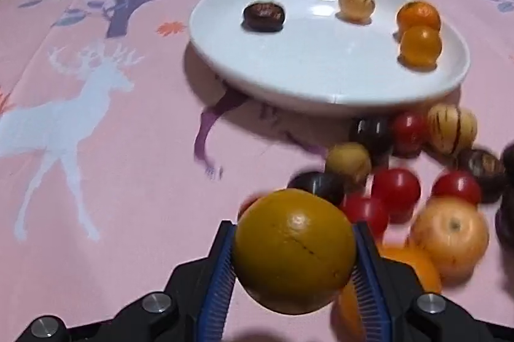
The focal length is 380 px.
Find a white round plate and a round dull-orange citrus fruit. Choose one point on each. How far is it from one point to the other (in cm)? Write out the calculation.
White round plate: at (298, 67), depth ≈ 32.0 cm
Round dull-orange citrus fruit: at (295, 251), depth ≈ 9.5 cm
Offset across the image ≈ 9.1 cm
Depth offset = 32.0 − 9.5 = 22.5 cm
Total distance = √(offset across the image² + depth offset²) = √(9.1² + 22.5²) = 24.3 cm
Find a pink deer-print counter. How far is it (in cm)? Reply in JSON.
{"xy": [53, 227], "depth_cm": 18.8}
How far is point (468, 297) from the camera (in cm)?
17.7
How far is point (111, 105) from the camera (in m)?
0.28
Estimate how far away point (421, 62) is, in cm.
32.5
